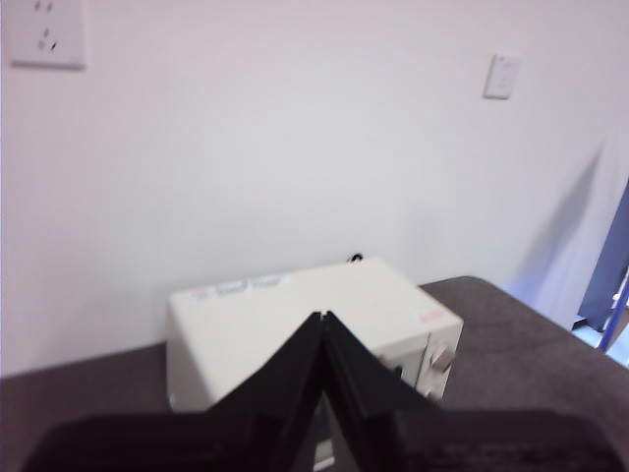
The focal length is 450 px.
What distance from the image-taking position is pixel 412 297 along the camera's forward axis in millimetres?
673

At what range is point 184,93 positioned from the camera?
68.1 centimetres

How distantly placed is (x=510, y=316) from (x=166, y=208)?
2.629 ft

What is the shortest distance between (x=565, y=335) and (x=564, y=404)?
24.6cm

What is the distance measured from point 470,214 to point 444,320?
579 mm

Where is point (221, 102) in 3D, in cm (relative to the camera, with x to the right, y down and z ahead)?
(-16.0, -21.4, 71.4)

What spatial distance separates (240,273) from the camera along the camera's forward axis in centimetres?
86.6

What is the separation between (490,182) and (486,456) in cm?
116.4

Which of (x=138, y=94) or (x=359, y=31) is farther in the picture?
(x=359, y=31)

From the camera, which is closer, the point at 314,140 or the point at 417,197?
the point at 314,140

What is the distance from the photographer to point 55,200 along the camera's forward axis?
0.654 m

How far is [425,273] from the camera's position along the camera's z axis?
1.148m

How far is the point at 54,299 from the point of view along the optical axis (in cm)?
71.2

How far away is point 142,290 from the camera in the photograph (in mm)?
781

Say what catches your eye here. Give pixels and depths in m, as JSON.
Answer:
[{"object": "oven", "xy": [285, 313], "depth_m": 0.598}]

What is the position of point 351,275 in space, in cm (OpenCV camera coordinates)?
(4.7, 6.3, 71.4)

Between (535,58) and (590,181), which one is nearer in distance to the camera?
(535,58)

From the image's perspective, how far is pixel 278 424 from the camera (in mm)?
71
